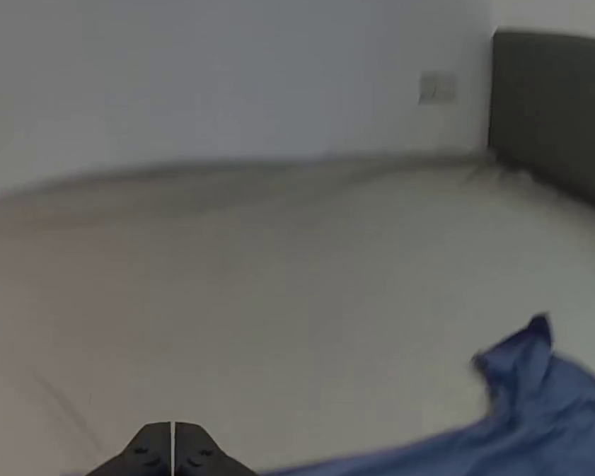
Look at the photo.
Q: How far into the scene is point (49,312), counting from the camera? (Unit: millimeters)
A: The camera is 542 mm from point (49,312).
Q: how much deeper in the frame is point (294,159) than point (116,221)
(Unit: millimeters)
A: 485 mm more distance.
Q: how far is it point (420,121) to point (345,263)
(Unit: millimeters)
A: 956 mm or so.
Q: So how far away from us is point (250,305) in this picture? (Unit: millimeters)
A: Roughly 600 mm.
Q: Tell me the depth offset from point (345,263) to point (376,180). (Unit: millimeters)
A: Around 443 mm deeper.
